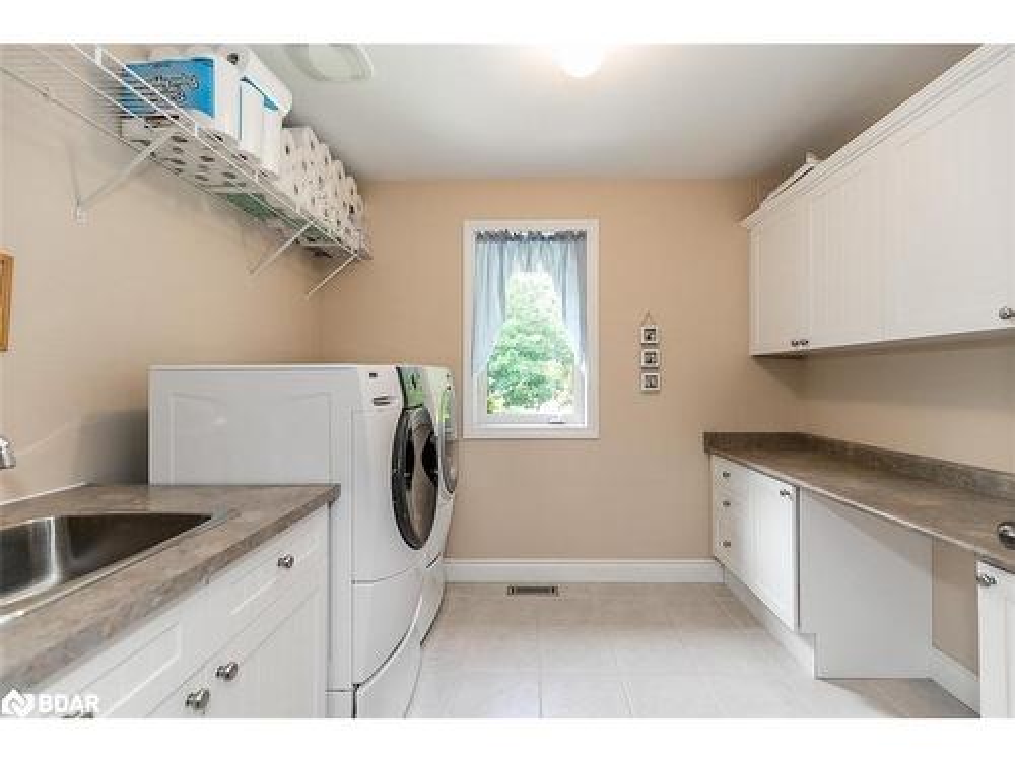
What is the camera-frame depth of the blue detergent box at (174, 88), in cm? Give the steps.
Opposite edges: (122, 83), (215, 87)
True span across the line of sight ≈ 25.2 cm
Span in the image = √((215 - 122)² + (87 - 83)²) = 93 px
Focal length ≈ 490 px
Distance = focal length × true span / span in the image = 490 × 25.2 / 93 = 132.8 cm
